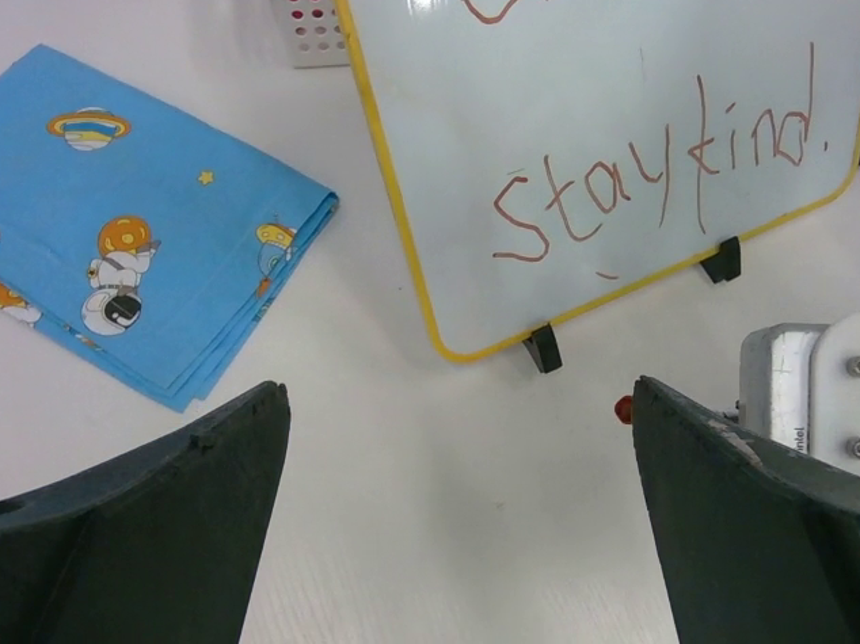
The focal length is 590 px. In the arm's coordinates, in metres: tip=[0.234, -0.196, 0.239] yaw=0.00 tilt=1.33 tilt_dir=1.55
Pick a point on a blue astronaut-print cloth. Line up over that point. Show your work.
Blue astronaut-print cloth: at (128, 229)
Spot straight below the gripper: (438, 513)
Offset right in the picture ≈ -0.217 m
Offset up in the picture ≈ 0.186 m
Picture right, in the arm's axes = (cos(yaw), sin(yaw)) = (cos(0.00), sin(0.00)) = (1.000, 0.000)
Picture up, in the arm's axes = (-sin(yaw), cos(yaw)) = (0.000, 1.000)
Move = offset right · picture right + offset up · picture up = -0.217 · (1.000, 0.000) + 0.186 · (0.000, 1.000) = (-0.217, 0.186) m
Goal = tip + move = (0.234, -0.196) + (-0.217, 0.186) = (0.017, -0.010) m
Distance to move = √((-0.217)² + 0.186²) = 0.286 m
Lined up before the move (within 0.02 m)? 0.286 ≥ 0.02, so no
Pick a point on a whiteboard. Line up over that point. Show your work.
Whiteboard: at (611, 129)
Spot straight below the gripper: (438, 513)
Offset right in the picture ≈ 0.092 m
Offset up in the picture ≈ 0.191 m
Picture right, in the arm's axes = (cos(yaw), sin(yaw)) = (cos(0.00), sin(0.00)) = (1.000, 0.000)
Picture up, in the arm's axes = (-sin(yaw), cos(yaw)) = (0.000, 1.000)
Move = offset right · picture right + offset up · picture up = 0.092 · (1.000, 0.000) + 0.191 · (0.000, 1.000) = (0.092, 0.191) m
Goal = tip + move = (0.234, -0.196) + (0.092, 0.191) = (0.326, -0.005) m
Distance to move = √(0.092² + 0.191²) = 0.212 m
Lined up before the move (within 0.02 m)? 0.212 ≥ 0.02, so no
